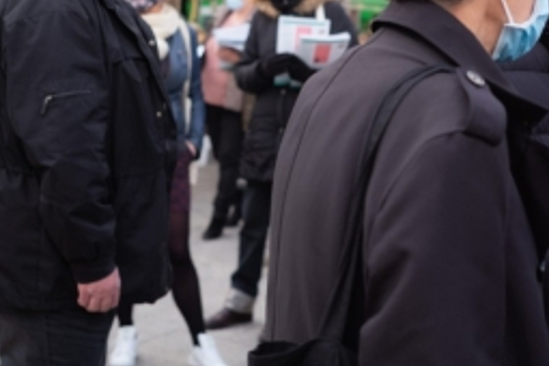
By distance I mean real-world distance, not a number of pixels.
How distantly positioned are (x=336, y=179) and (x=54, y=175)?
1.68 meters

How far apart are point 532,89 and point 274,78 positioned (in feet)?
14.4

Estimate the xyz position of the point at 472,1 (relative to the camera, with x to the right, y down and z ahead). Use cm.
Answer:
(33, -30, 192)

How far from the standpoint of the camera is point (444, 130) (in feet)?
5.53

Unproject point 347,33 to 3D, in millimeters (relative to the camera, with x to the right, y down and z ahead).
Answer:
(426, -873, 6827)

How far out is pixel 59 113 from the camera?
3.33m

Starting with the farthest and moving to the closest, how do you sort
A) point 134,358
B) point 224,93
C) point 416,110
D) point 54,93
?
point 224,93 > point 134,358 > point 54,93 > point 416,110

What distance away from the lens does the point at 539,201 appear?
6.16ft

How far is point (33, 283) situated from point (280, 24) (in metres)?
3.46

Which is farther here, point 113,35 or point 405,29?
point 113,35

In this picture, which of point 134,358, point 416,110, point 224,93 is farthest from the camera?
point 224,93

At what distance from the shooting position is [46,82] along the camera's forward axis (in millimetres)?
3342

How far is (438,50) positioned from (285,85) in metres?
4.89

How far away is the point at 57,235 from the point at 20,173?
0.23 m

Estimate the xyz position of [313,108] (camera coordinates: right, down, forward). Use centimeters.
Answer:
(6, -12, 197)

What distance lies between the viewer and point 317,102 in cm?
196

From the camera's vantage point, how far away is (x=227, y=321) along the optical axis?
267 inches

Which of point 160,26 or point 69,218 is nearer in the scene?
point 69,218

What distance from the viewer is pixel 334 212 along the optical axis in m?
1.81

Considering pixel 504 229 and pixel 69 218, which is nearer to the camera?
pixel 504 229

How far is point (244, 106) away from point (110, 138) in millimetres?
4933

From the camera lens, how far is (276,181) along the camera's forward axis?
2.10 m

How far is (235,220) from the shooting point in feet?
32.2
